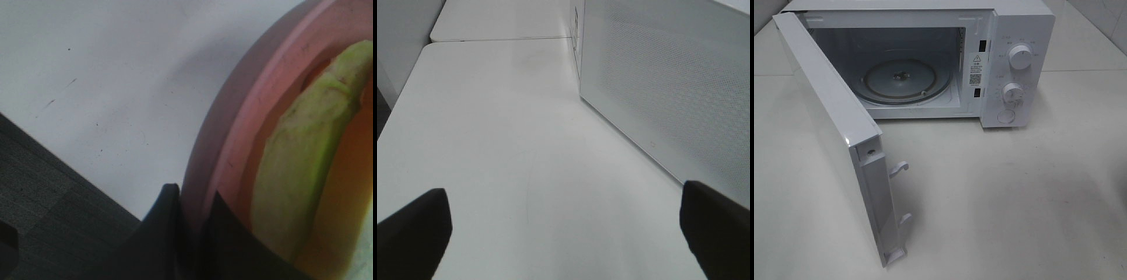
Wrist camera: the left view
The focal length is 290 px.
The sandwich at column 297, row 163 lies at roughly 12.3 cm from the camera.
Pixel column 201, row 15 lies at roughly 27.4 cm from the camera.
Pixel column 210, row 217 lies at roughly 8.9 cm from the camera.
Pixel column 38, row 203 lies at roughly 109.7 cm from the camera.
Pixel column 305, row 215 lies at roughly 12.3 cm from the camera.
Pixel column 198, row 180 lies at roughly 9.1 cm from the camera.
